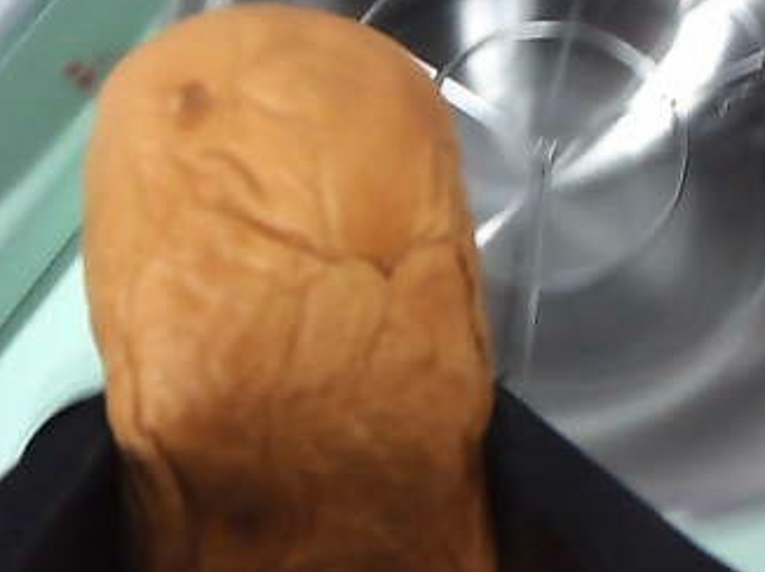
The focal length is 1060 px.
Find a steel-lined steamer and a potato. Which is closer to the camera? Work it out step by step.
Steel-lined steamer: at (632, 80), depth ≈ 24.6 cm
Potato: at (294, 338), depth ≈ 10.5 cm
Depths: 10.5 < 24.6
Closer to the camera: potato
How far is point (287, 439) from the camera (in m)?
0.103
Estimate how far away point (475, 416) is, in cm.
11.0
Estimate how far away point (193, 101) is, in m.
0.113
